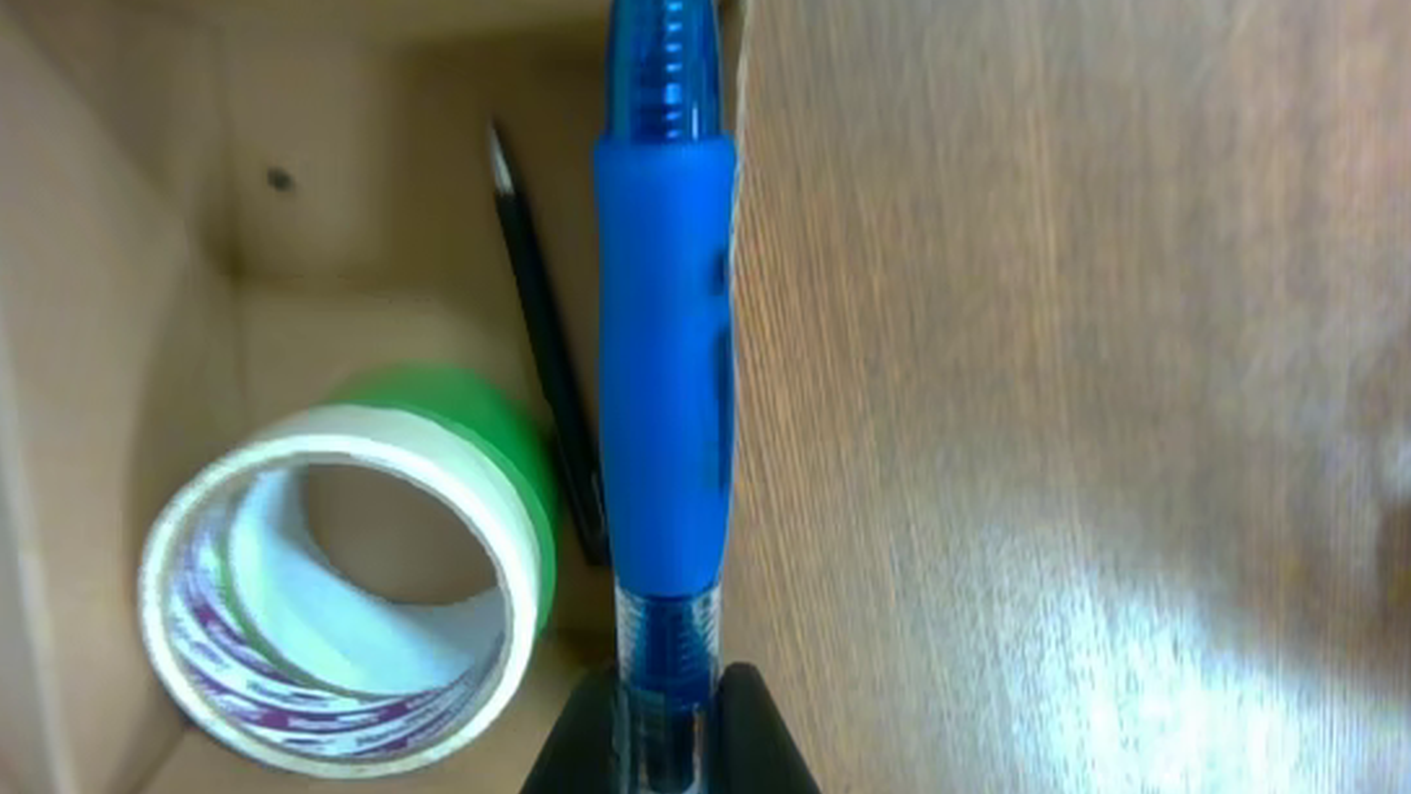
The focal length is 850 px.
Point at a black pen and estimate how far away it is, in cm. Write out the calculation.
Location: (553, 359)
Edges: (497, 126), (604, 565)
Size in pixels = √((604 - 497)² + (565 - 126)²) = 452 px
Real size ≈ 13.8 cm
Depth = focal length × real size / size in pixels = 850 × 13.8 / 452 = 26.0 cm
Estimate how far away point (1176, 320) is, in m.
0.27
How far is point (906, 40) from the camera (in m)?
0.24
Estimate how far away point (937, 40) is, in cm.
24.4
